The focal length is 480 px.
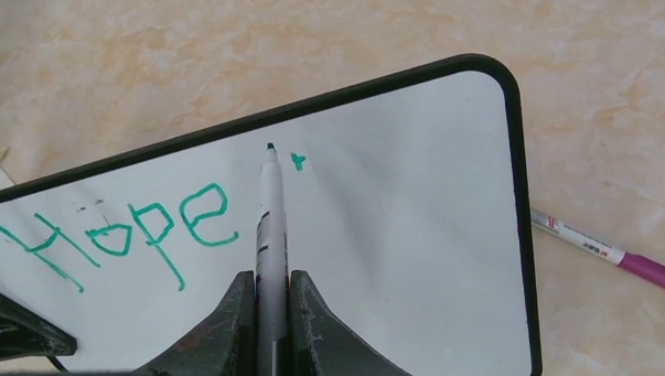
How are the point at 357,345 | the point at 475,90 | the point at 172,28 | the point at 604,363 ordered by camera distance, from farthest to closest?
the point at 172,28 → the point at 604,363 → the point at 475,90 → the point at 357,345

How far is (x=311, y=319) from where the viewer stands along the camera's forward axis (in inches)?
3.83

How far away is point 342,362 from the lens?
7.6cm

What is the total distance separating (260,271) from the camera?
13.0cm

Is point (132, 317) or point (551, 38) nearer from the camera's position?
point (132, 317)

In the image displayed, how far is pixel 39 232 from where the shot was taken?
0.245 metres

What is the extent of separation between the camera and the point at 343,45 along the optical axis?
1.424 feet

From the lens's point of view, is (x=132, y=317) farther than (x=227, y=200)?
Yes

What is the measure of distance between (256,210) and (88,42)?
1.281ft

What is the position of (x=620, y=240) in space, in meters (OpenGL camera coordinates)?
(0.193, -0.036, -0.336)

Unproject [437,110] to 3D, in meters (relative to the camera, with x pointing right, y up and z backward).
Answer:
(0.045, 0.033, -0.216)

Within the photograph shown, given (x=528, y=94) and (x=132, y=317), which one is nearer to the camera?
(x=132, y=317)

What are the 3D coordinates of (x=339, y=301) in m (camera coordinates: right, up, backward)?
(0.003, -0.065, -0.269)

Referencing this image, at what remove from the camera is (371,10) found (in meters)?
0.440

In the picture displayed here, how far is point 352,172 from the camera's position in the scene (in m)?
0.229

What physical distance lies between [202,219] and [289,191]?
49mm

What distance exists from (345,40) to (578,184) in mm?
223

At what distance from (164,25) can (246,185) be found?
0.334 meters

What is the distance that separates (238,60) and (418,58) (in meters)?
0.166

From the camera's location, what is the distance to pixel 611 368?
1.022ft

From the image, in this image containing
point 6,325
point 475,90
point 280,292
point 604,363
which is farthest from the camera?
point 604,363

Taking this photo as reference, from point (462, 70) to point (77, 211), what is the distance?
20.0cm

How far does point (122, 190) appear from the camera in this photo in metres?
0.233
